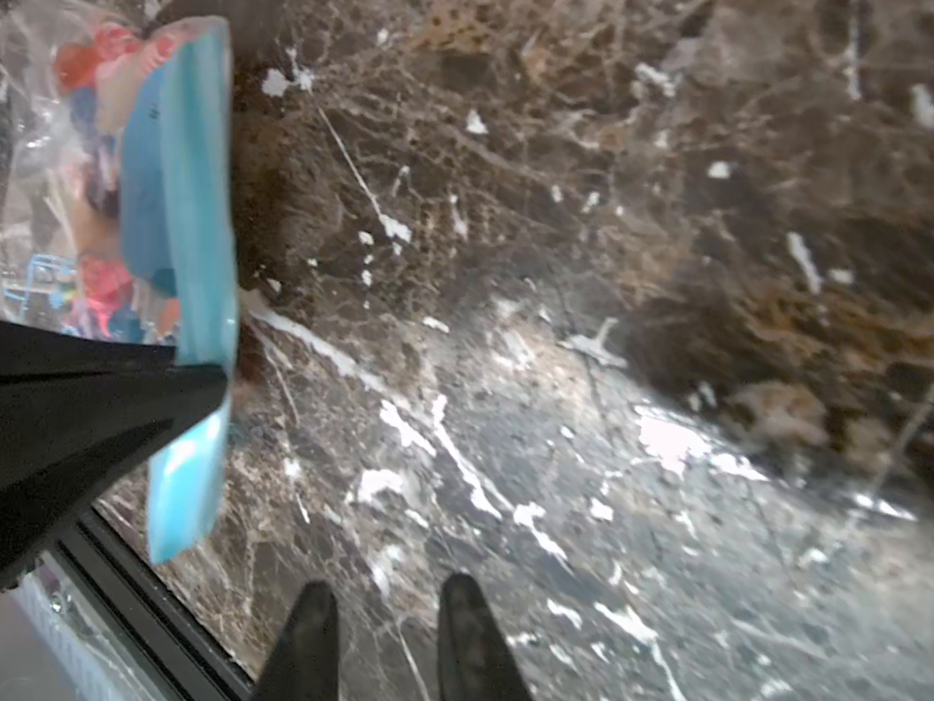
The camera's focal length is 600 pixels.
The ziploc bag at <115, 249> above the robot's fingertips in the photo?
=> yes
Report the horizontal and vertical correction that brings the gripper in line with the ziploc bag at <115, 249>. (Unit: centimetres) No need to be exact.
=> 9 to the left, then 1 up
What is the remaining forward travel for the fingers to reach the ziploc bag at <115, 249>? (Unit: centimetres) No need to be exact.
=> 10
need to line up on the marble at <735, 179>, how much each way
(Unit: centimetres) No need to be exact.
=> 6 to the right, then 5 up
